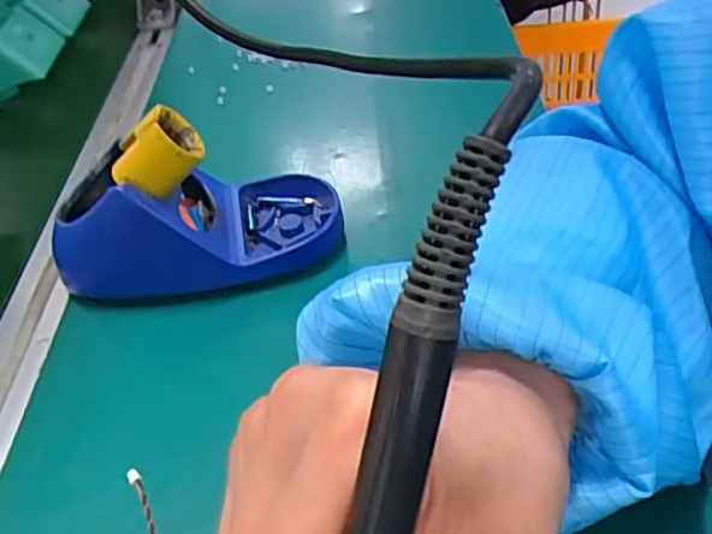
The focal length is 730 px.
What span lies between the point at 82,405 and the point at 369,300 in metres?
0.200

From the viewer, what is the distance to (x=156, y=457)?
323 millimetres

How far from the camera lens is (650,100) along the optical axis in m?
0.294

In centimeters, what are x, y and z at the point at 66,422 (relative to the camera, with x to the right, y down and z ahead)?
(-13.9, 7.5, 34.9)

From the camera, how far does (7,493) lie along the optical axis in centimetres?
32.1

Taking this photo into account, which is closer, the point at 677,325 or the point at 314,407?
the point at 314,407

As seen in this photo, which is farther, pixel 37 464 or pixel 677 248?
pixel 37 464

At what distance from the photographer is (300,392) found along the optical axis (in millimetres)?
163

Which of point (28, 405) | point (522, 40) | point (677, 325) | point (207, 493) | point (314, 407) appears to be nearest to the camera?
point (314, 407)

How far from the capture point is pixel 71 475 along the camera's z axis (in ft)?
1.058

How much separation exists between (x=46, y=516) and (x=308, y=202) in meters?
0.221

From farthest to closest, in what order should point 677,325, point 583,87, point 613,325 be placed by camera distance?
point 583,87 → point 677,325 → point 613,325

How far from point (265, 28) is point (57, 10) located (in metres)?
0.206

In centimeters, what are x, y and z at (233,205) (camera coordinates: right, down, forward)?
(-7.2, -3.7, 43.1)

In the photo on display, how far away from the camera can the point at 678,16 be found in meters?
0.266

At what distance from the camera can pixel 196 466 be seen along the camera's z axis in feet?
1.059

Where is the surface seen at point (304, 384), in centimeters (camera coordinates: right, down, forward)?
(-1.2, 2.7, 16.4)

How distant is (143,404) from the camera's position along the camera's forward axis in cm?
34.9

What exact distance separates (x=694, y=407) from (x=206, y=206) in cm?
28.1

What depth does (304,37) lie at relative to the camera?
0.771 meters

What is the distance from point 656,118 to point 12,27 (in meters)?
0.518

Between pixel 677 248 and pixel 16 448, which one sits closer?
pixel 677 248

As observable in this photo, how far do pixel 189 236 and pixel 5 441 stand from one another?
131 millimetres
